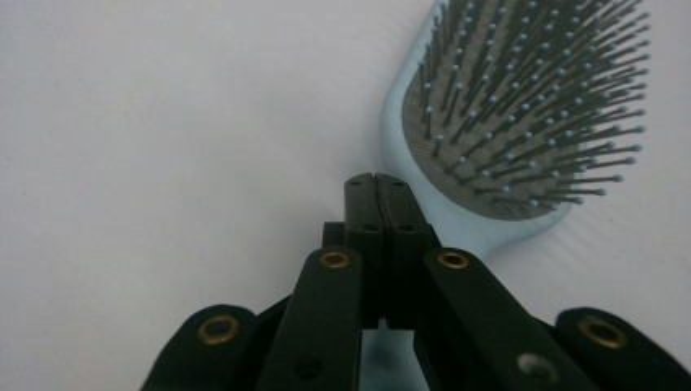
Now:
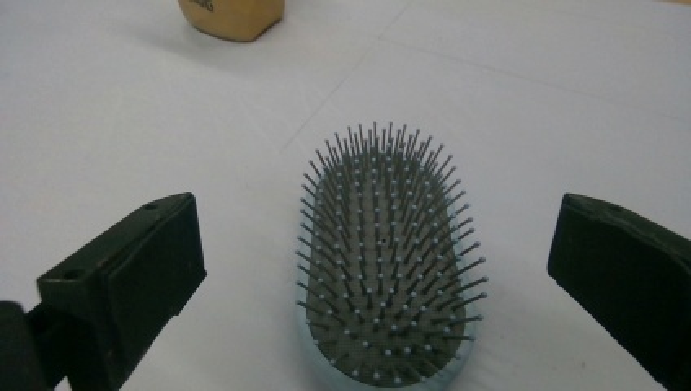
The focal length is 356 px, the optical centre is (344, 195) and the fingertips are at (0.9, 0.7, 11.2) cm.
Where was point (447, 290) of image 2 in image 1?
[578, 138]
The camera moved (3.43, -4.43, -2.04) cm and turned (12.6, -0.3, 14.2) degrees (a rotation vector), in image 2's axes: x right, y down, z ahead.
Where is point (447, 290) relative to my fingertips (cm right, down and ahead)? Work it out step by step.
Match in image 1: (578, 138)
Lens distortion: small
With the camera's turn undone = (578, 138) rotated by (-12.6, 0.3, -14.2) degrees = (563, 162)
Parallax in y = 162 - 290 = -128 px
Pixels from centre = 162 - 195 = -33 px
Depth = (focal length · move down - pixels from centre · move ahead) / parallax = (356 · (-4.43) - (-33) · (-2.04)) / (-128) = (-1577.08 - 67.32) / (-128) = -1644.4 / (-128) = 12.8 cm
Right of the camera = (x - centre x) · depth / focal length = (447 - 344) · 12.8 / 356 = 3.7 cm
Down from the camera = (y - centre y) · depth / focal length = (290 - 195) · 12.8 / 356 = 3.4 cm
Offset = (right, down, depth) - fingertips = (3.7, 3.4, 12.8) - (0.9, 0.7, 11.2) = (2.8, 2.7, 1.6) cm
Is that point where the fingertips would close? no
